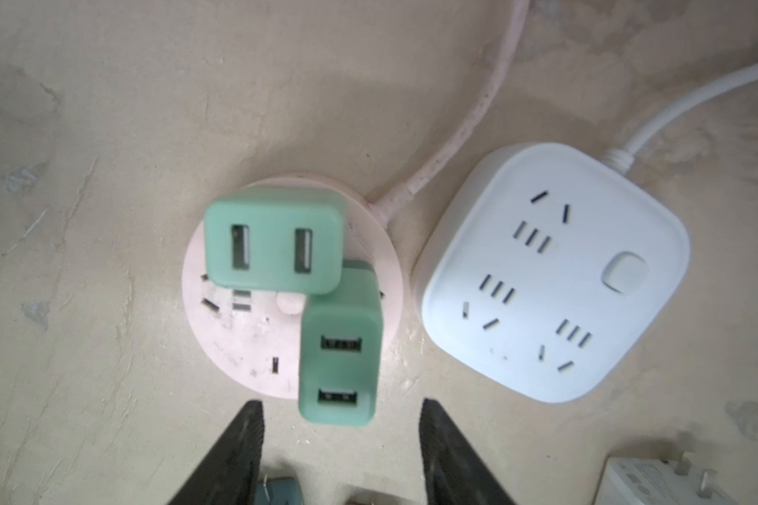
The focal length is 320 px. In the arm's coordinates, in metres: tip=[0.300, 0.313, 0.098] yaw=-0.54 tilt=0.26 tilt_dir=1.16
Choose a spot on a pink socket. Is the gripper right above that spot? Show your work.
Pink socket: pixel (238, 351)
Spot straight below the gripper: (340, 404)
Offset right in the picture ≈ -0.050 m
Offset up in the picture ≈ -0.009 m (measured parallel to the ground, though from here the point appears above the landing spot)
Picture right, in the arm's axes = (cos(yaw), sin(yaw)) = (cos(-0.54), sin(-0.54)) = (0.858, -0.514)
Picture up, in the arm's axes = (-sin(yaw), cos(yaw)) = (0.514, 0.858)
Move = offset right × picture right + offset up × picture up = -0.050 × (0.858, -0.514) + (-0.009) × (0.514, 0.858) = (-0.048, 0.018) m
New position = tip + move = (0.300, 0.313) + (-0.048, 0.018) = (0.252, 0.331) m
Distance to move = √((-0.048)² + 0.018²) = 0.051 m
Lined up (within 0.02 m)? 0.051 ≥ 0.02, so no
